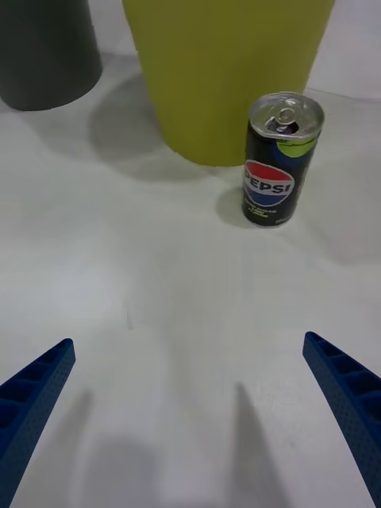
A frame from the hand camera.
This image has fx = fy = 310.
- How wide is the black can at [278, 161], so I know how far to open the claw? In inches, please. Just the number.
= 2
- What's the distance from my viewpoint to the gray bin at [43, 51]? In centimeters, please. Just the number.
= 36
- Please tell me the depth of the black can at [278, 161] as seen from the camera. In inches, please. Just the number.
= 9
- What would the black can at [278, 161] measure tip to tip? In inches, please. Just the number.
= 4
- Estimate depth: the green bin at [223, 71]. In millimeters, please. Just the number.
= 244
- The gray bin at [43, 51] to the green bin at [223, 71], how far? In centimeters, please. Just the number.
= 25
